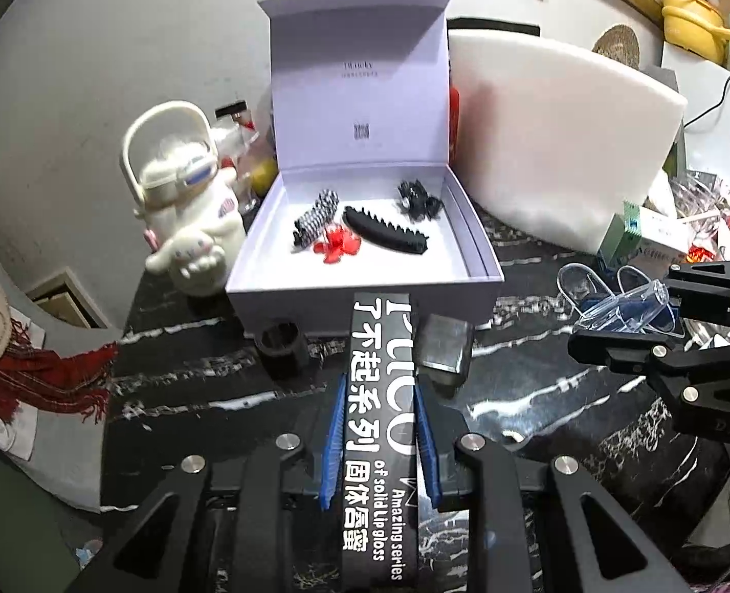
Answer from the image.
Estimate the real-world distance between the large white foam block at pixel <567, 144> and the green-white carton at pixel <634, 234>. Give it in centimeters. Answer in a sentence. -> The actual distance between the large white foam block at pixel <567, 144> and the green-white carton at pixel <634, 234> is close to 12.7 centimeters.
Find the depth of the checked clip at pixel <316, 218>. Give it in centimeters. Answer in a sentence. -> The checked clip at pixel <316, 218> has a depth from the camera of 33.9 centimeters.
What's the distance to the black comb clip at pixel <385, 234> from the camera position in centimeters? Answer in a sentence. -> The depth of the black comb clip at pixel <385, 234> is 33.5 centimeters.
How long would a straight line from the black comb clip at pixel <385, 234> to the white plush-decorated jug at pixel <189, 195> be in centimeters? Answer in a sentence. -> From the black comb clip at pixel <385, 234> to the white plush-decorated jug at pixel <189, 195> it is 20.5 centimeters.
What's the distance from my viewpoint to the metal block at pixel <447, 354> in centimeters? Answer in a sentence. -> The metal block at pixel <447, 354> lies at roughly 21.3 centimeters from the camera.
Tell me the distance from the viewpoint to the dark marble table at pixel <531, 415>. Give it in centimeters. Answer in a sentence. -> From where the picture was taken, the dark marble table at pixel <531, 415> is about 20.6 centimeters away.
